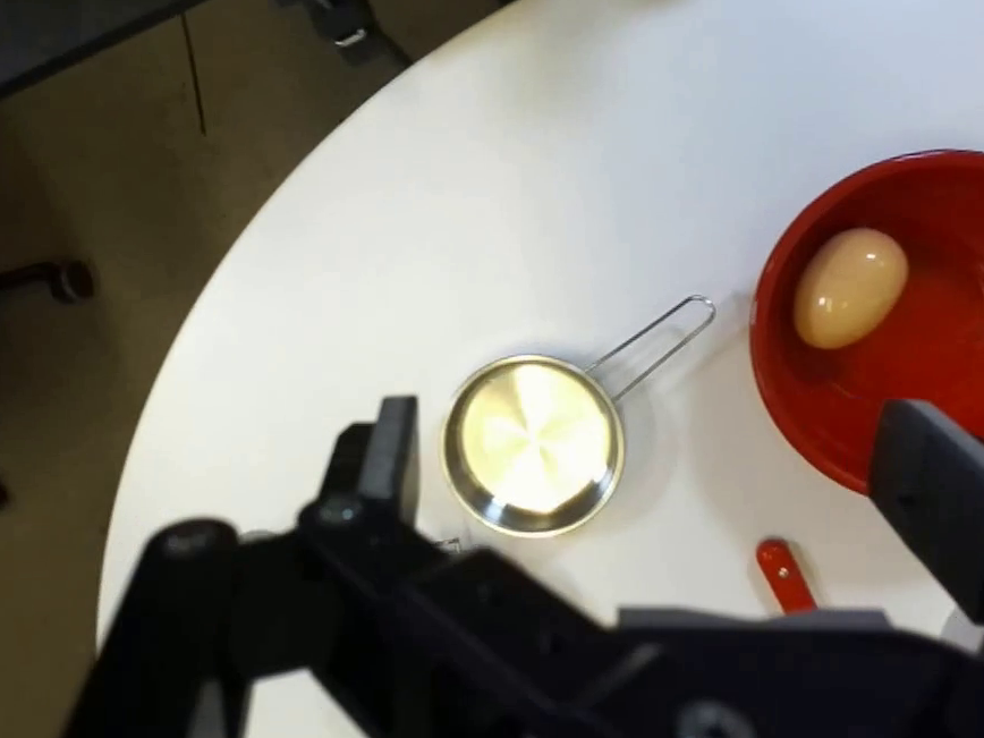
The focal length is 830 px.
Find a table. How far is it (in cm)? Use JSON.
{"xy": [440, 235], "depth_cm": 47.9}
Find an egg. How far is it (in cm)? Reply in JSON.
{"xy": [851, 287], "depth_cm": 41.6}
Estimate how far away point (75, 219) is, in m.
1.402
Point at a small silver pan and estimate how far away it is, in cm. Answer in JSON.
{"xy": [536, 443], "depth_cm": 47.6}
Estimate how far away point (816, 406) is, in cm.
43.7
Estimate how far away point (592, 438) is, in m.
0.470
